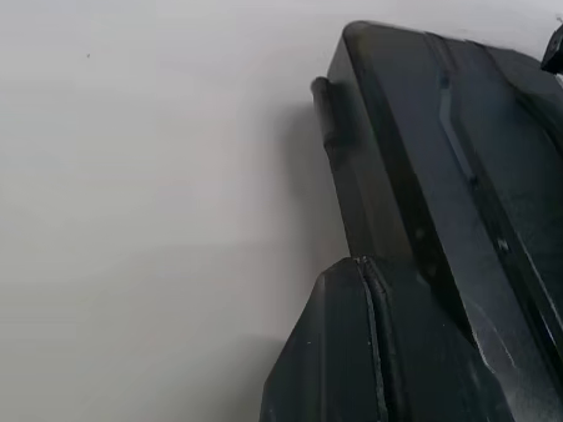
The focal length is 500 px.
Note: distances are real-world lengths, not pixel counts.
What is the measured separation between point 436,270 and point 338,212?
0.049 meters

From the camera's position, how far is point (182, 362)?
0.097 m

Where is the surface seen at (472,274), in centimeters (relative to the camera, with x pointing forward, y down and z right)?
(8.9, 1.2, 3.5)

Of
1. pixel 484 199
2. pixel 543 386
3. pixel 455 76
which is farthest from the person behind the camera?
pixel 455 76

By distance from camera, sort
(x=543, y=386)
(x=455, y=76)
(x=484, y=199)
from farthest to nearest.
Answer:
(x=455, y=76)
(x=484, y=199)
(x=543, y=386)

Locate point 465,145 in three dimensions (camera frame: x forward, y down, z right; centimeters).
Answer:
(11.6, -1.6, 4.4)

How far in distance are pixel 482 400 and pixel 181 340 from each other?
61mm

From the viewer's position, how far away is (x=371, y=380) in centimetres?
6.0

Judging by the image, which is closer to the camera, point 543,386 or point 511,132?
point 543,386

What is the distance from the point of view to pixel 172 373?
9.5cm

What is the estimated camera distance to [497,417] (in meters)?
0.058

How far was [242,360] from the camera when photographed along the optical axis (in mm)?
100

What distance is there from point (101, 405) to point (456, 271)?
6.9 centimetres

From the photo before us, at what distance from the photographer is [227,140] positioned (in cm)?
14.2

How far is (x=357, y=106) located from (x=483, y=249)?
51mm

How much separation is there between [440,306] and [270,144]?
0.258 feet

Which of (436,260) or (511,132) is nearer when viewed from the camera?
(436,260)

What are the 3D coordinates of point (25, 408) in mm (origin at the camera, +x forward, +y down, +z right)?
(86, 34, -44)

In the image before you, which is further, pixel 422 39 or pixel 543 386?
pixel 422 39

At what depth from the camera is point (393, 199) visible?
103 mm

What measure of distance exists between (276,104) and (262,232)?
0.173ft

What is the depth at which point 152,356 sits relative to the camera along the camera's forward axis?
96mm

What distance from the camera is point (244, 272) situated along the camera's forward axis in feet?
0.374
